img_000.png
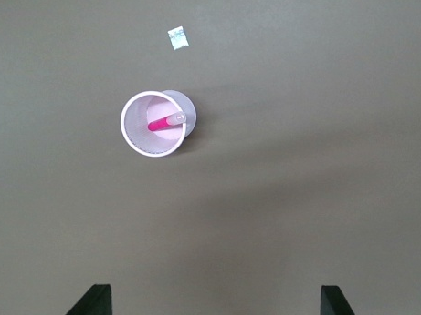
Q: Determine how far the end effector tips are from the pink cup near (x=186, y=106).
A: 38.4 cm
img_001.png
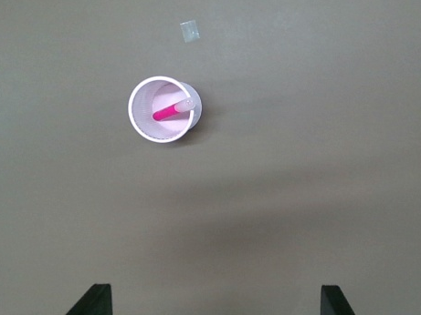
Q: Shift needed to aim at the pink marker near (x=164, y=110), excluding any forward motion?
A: 10.5 cm to the left, then 10.2 cm up
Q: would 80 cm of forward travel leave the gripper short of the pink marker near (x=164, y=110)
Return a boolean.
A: false
